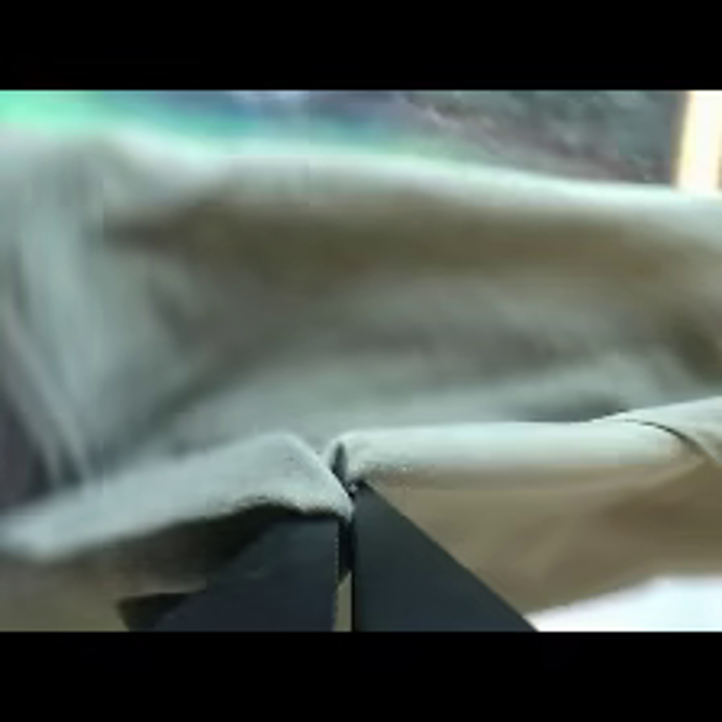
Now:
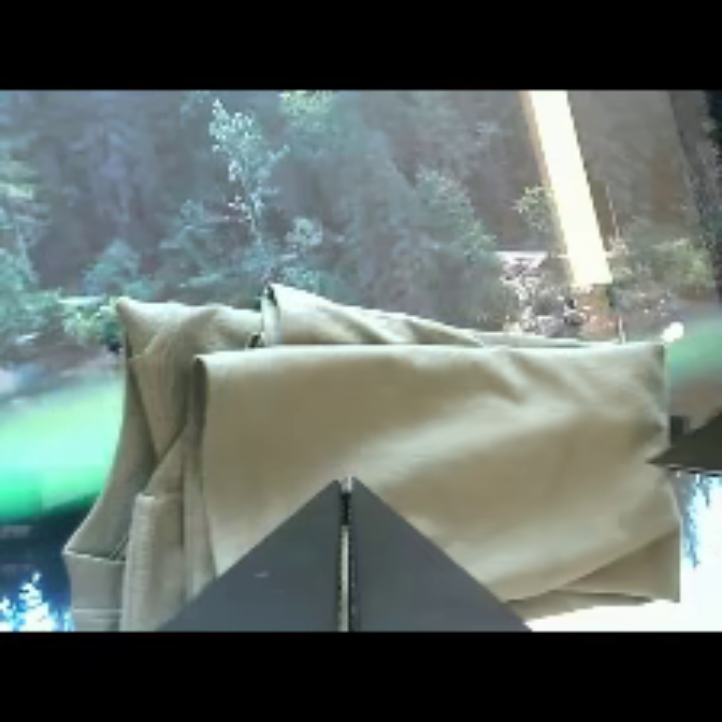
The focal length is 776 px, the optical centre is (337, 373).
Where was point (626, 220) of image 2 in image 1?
out of view
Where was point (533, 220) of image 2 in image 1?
out of view
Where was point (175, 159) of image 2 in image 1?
out of view
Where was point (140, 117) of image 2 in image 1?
out of view
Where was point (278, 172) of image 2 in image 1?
out of view
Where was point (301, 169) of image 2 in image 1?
out of view
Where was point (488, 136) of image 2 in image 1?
out of view
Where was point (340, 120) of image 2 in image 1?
out of view
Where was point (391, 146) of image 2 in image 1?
out of view
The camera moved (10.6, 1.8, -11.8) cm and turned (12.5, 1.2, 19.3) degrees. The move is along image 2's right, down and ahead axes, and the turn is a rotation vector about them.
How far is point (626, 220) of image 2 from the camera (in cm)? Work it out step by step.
Same point in image 1: out of view, so can't triangulate
Depth by eye ≈ 51.3 cm
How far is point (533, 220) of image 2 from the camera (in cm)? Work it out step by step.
Same point in image 1: out of view, so can't triangulate
Depth by eye ≈ 48.7 cm
